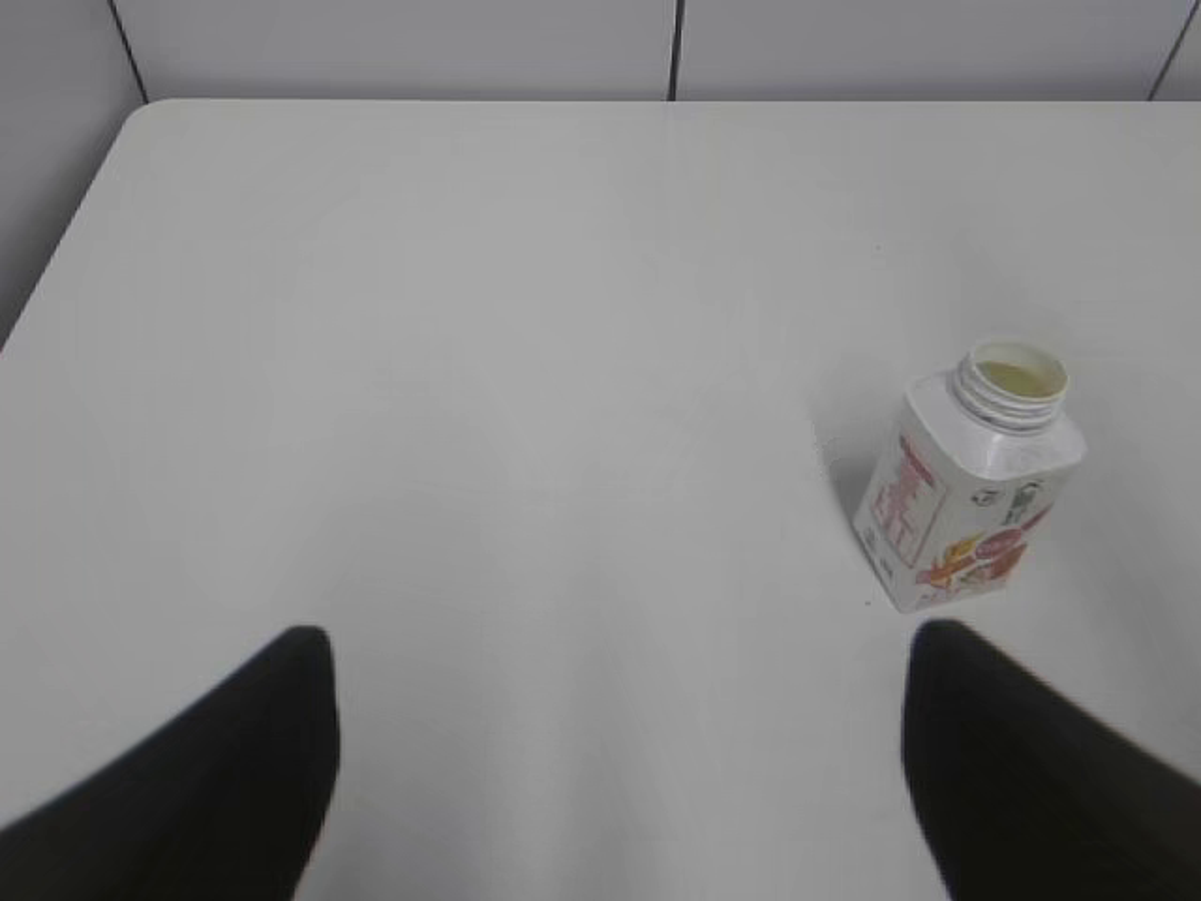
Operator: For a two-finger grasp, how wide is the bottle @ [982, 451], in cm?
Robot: approximately 6.5 centimetres
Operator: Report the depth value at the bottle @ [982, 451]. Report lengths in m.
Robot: approximately 0.334 metres
